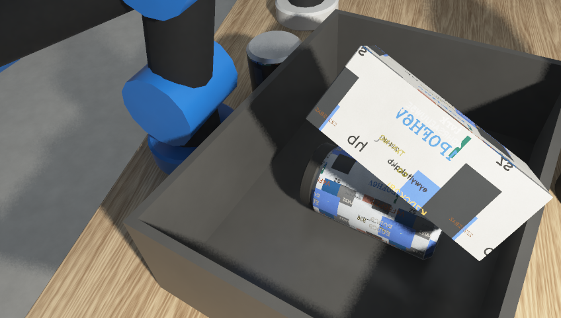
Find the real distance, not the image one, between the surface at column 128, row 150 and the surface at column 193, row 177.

1.350 m

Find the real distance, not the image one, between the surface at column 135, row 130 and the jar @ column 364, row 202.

1.491 m

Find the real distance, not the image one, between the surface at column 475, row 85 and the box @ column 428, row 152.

0.279 m

